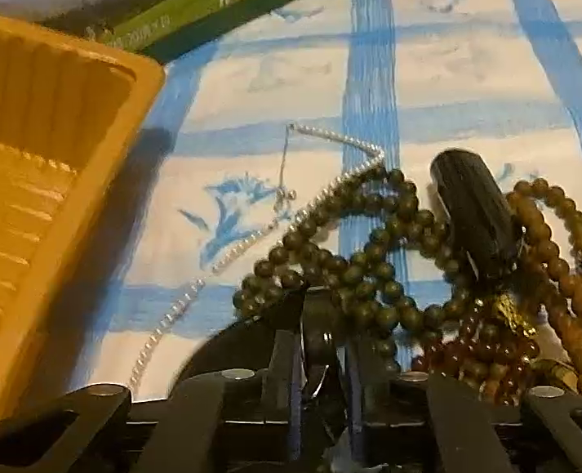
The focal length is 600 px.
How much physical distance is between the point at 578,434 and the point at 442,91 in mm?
266

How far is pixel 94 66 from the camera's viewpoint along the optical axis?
288mm

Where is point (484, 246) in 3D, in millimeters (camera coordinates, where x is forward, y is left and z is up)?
(207, -68, -4)

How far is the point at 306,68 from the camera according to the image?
35.5cm

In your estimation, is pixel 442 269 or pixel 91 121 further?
pixel 91 121

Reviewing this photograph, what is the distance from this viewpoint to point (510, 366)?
0.587 feet

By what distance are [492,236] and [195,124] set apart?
18.4 centimetres

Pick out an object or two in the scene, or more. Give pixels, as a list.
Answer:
- thin white pearl chain (244,244)

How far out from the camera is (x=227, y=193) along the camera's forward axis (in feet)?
0.917

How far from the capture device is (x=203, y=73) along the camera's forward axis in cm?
37.4

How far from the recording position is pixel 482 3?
15.34 inches

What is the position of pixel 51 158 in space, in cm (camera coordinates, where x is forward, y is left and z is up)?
(31.1, 13.0, 4.1)

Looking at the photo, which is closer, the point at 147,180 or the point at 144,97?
the point at 144,97

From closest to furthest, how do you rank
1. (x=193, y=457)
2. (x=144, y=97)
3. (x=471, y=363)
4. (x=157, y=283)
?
(x=193, y=457), (x=471, y=363), (x=157, y=283), (x=144, y=97)

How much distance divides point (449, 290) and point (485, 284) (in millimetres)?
17

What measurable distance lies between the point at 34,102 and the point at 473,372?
0.252 m

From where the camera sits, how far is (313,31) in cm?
39.1

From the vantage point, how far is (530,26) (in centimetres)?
35.5
